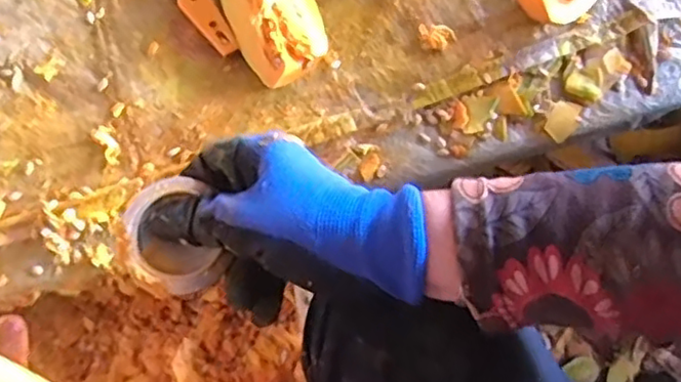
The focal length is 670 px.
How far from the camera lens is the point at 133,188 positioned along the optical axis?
0.56 metres

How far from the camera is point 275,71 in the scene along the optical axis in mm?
559

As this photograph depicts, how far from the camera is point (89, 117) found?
57.4 cm

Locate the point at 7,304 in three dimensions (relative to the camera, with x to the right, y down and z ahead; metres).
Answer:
(-0.251, 0.084, 0.538)

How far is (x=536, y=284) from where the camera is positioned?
0.32 meters

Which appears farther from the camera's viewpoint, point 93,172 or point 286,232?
point 93,172

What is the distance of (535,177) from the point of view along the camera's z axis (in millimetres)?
338

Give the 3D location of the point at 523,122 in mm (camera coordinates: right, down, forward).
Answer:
(161, -61, 570)

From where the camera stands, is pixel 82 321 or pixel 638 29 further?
pixel 82 321

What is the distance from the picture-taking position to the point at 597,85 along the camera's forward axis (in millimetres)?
578

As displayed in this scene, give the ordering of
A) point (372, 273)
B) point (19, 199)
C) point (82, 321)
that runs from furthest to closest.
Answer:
point (82, 321), point (19, 199), point (372, 273)

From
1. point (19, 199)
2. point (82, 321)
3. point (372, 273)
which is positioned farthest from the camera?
point (82, 321)

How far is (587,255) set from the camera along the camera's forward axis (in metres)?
0.31

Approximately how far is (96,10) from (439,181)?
350 mm

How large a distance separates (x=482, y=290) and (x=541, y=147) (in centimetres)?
27.2

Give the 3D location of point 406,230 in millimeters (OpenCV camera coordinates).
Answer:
(33, 19, 331)

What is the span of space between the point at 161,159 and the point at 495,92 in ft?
0.96

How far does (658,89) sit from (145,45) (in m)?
0.46

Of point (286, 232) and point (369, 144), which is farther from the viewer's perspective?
point (369, 144)

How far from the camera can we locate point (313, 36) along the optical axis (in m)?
0.58

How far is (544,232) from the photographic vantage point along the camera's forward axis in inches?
12.42

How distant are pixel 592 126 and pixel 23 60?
50.4cm

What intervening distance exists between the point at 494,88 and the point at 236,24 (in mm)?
235
